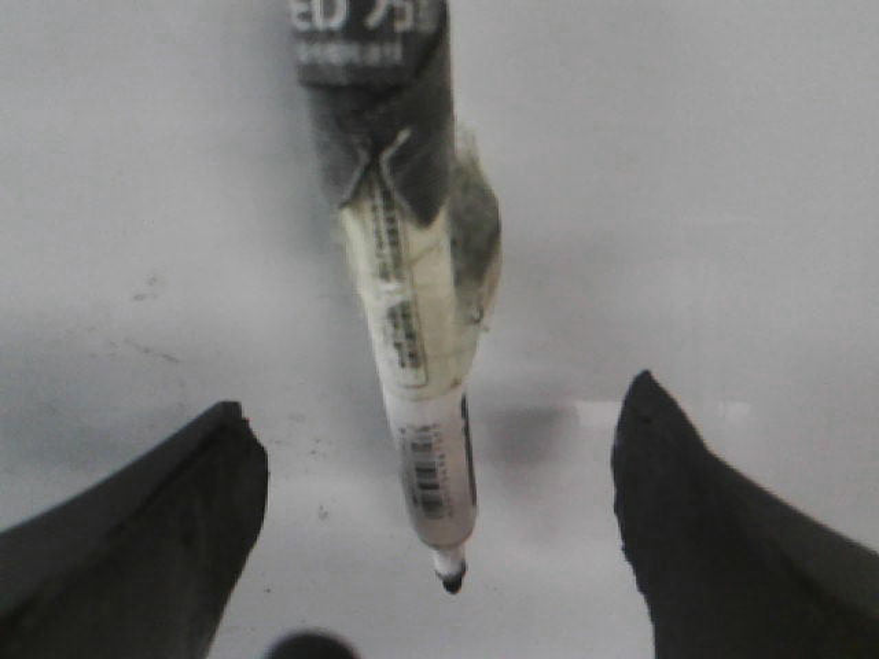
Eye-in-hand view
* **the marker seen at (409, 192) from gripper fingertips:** 5.4 cm
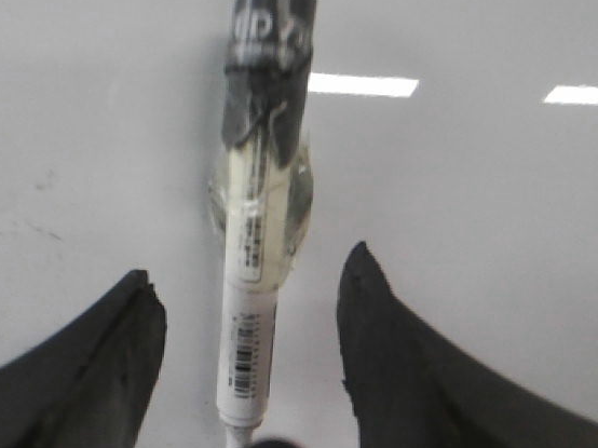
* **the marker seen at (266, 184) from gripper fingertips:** 3.6 cm
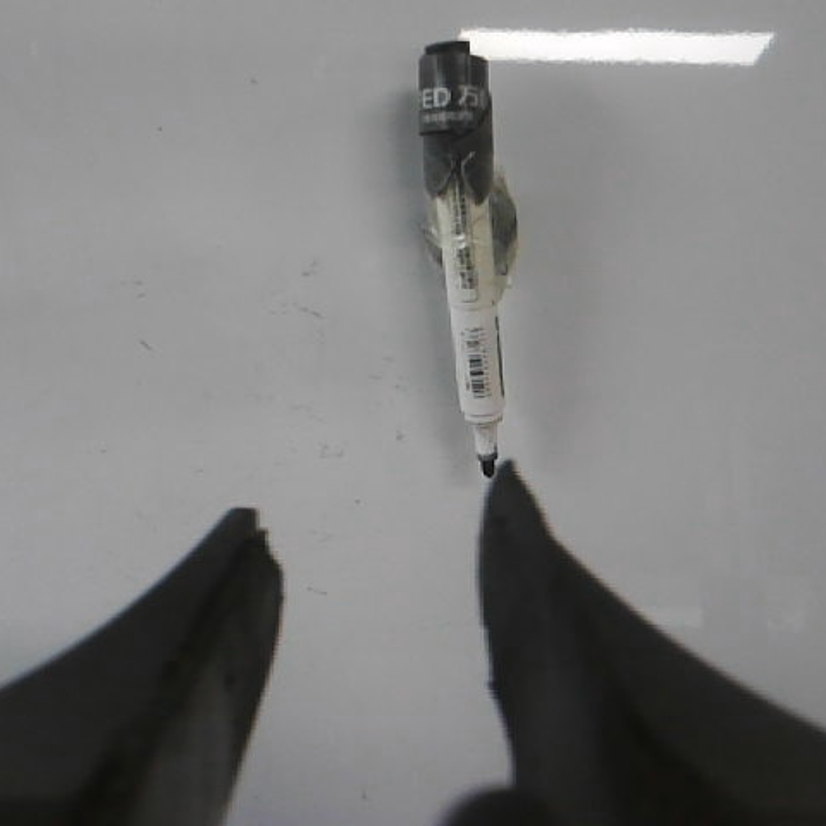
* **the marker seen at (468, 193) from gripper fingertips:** 15.3 cm
